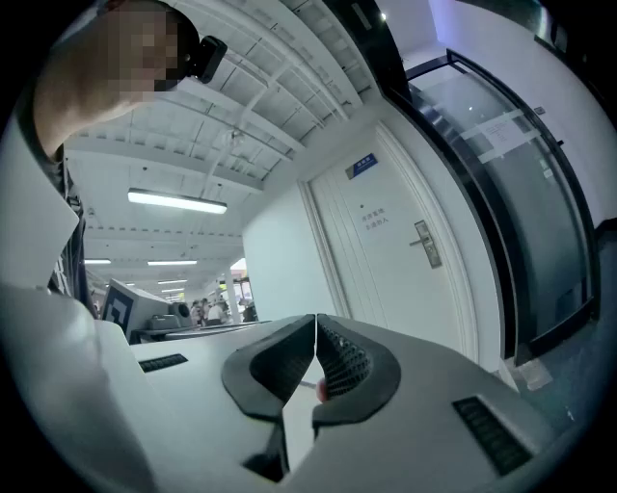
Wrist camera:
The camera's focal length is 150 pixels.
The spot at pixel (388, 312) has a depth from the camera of 0.963 metres.
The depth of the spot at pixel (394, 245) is 0.978 metres.
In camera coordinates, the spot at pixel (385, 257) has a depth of 1.016 metres.
